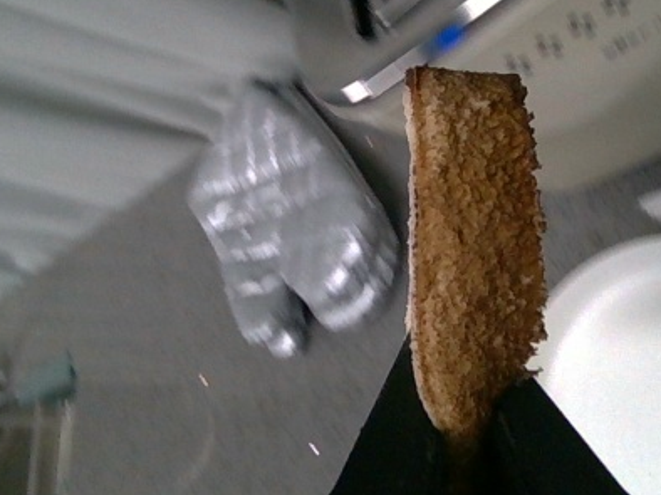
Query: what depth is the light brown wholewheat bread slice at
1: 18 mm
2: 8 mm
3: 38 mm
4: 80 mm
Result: 4
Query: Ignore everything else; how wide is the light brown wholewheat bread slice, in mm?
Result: 16 mm
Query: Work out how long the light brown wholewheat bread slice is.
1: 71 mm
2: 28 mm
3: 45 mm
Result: 3
